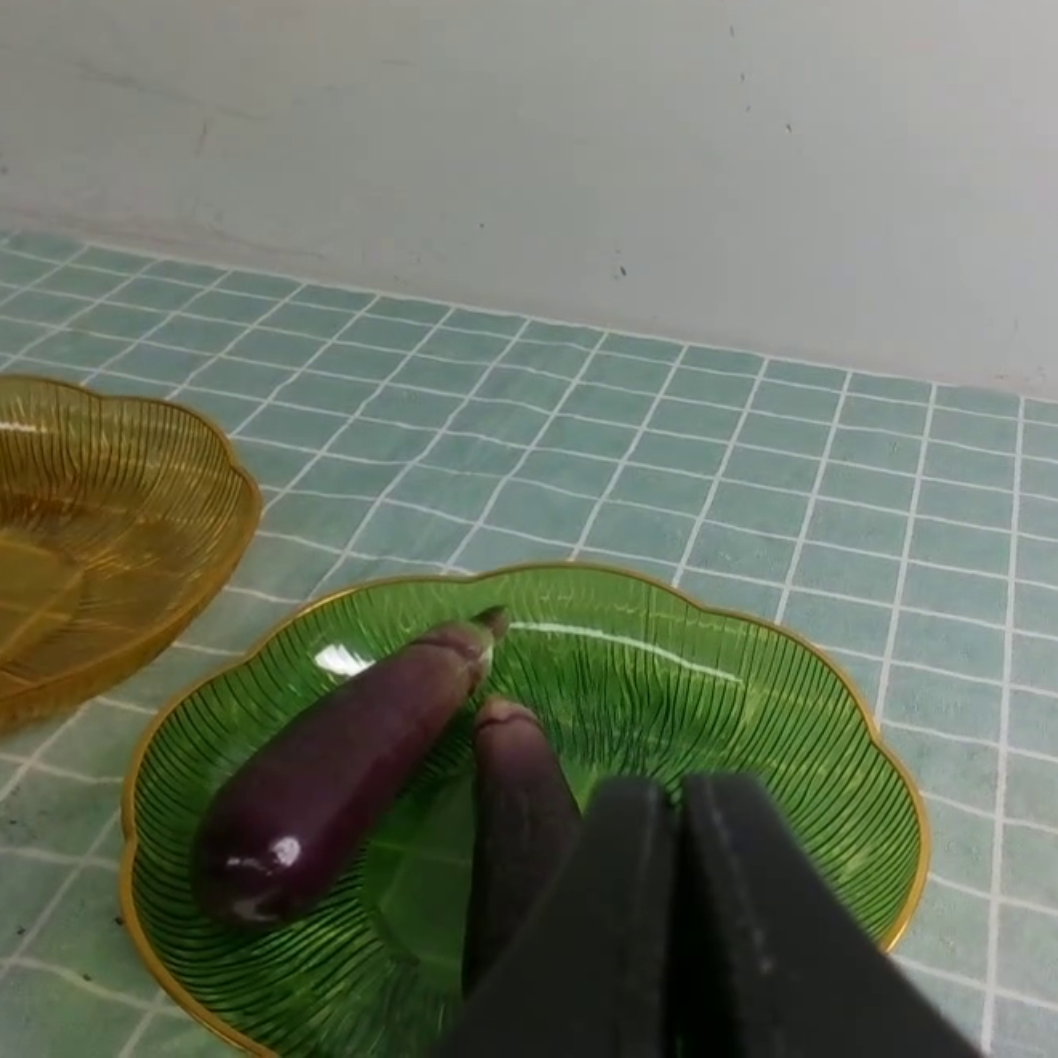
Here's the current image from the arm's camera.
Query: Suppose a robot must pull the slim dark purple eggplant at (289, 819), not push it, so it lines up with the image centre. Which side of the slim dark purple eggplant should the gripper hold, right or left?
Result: right
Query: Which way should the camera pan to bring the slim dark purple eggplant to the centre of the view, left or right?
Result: left
